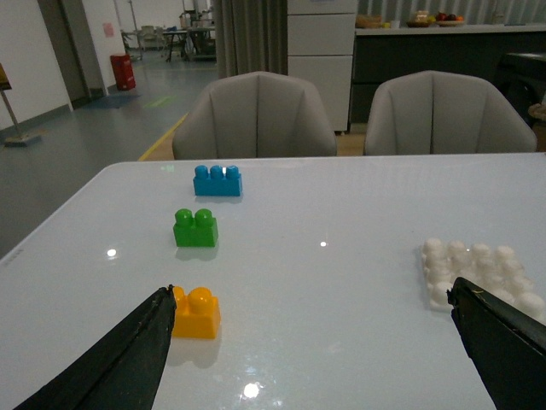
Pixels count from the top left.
* **depth of the yellow block at (196,313):** 37.7 centimetres
* **the spot at pixel (293,286)-the spot at pixel (371,150) closer to camera:** the spot at pixel (293,286)
* **distance the yellow block at (196,313) to the spot at pixel (42,252):** 35.8 centimetres
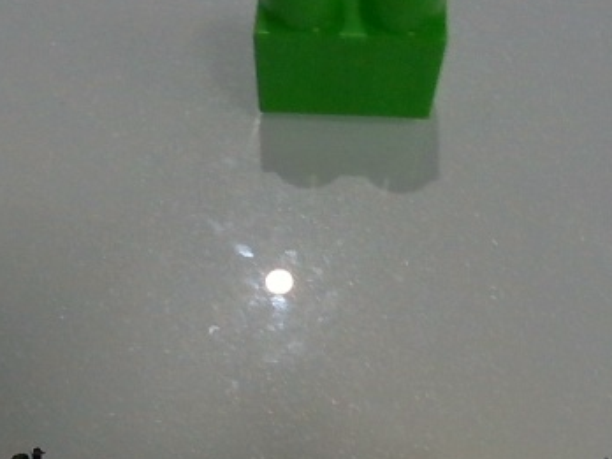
* **depth of the spot at pixel (132,233):** 24.0 centimetres
* **distance the spot at pixel (150,261) to the green brick at (352,27):** 10.0 centimetres
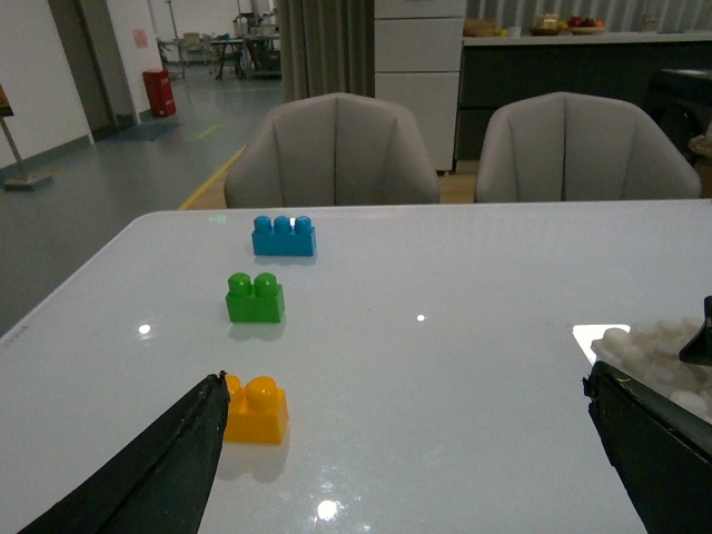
* **depth of the yellow block at (258,409):** 37.4 centimetres
* **distance the spot at pixel (150,327) to the yellow block at (258,409):** 25.5 centimetres
